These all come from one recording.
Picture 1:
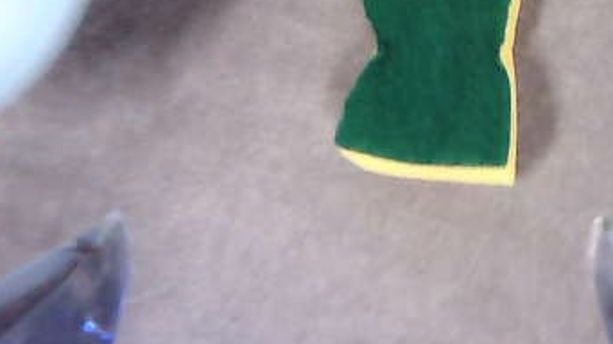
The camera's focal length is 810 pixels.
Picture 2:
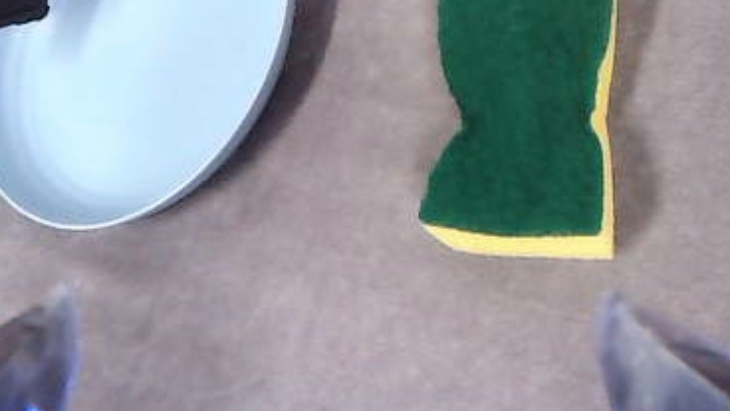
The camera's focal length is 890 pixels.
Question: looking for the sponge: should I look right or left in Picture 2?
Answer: Right

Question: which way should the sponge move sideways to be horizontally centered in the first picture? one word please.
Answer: Left

